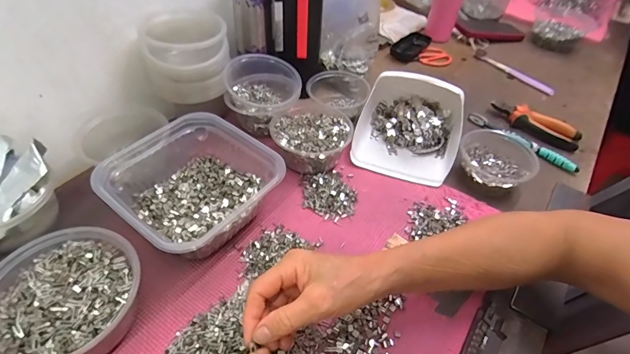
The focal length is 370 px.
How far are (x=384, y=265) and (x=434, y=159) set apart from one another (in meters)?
0.293

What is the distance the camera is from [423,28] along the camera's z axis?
0.910m

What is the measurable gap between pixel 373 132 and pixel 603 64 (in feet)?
2.075

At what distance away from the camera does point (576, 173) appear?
585mm

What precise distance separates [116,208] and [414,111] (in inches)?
17.68

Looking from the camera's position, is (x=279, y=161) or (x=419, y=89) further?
(x=419, y=89)

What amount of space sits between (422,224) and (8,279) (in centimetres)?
45.0

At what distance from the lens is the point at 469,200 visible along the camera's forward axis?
520mm

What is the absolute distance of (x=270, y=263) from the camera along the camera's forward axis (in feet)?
1.414

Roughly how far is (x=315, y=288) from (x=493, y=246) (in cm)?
17.5

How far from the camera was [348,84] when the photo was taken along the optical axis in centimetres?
68.5

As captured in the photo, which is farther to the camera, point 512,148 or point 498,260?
point 512,148

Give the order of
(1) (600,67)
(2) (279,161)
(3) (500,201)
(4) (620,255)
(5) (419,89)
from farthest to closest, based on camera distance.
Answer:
(1) (600,67) > (5) (419,89) > (3) (500,201) > (2) (279,161) > (4) (620,255)

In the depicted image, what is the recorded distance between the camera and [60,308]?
326 mm

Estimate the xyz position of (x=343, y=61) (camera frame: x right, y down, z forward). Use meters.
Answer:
(0.052, -0.209, 0.674)

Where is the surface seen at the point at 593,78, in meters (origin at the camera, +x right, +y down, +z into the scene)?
(0.594, -0.210, 0.793)

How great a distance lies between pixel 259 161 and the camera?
467mm

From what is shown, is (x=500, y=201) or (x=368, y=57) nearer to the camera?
(x=500, y=201)

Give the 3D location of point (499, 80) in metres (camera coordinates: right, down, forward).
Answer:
(0.390, -0.204, 0.784)

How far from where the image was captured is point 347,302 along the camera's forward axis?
0.306m

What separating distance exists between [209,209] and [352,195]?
0.191m

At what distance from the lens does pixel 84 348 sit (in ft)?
1.033

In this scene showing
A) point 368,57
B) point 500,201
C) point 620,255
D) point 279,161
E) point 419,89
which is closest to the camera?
point 620,255
